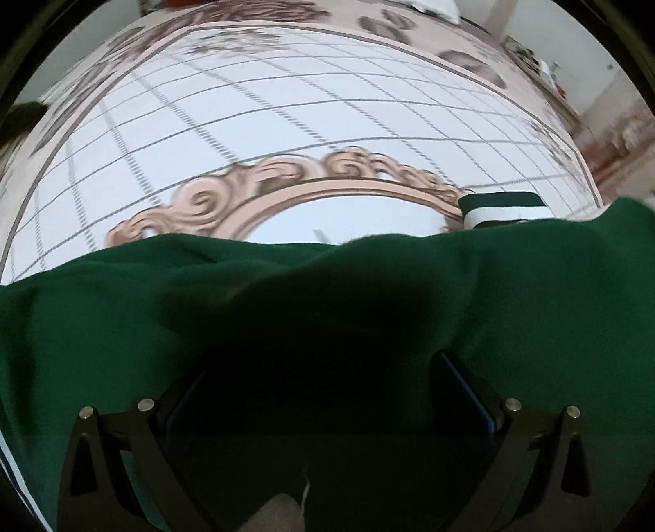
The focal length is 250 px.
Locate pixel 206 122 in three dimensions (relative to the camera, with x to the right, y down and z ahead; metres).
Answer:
(-0.084, -0.102, 0.131)

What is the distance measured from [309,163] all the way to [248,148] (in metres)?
0.038

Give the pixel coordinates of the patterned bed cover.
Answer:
(287, 111)

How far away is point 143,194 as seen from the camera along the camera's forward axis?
0.365 feet

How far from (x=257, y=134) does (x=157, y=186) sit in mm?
69

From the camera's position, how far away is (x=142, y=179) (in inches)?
4.46

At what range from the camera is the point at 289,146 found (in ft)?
0.438

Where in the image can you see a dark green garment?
(123, 319)

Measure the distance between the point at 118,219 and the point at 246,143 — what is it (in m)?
0.090

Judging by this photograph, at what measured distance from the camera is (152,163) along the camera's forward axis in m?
0.117

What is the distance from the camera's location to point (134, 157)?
4.57 inches

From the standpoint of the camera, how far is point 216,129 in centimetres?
13.0

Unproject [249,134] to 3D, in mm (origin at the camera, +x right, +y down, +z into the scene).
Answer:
(-51, -87, 132)

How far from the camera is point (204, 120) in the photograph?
13.2cm

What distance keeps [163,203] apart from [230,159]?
4.6cm

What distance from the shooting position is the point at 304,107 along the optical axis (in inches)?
5.78
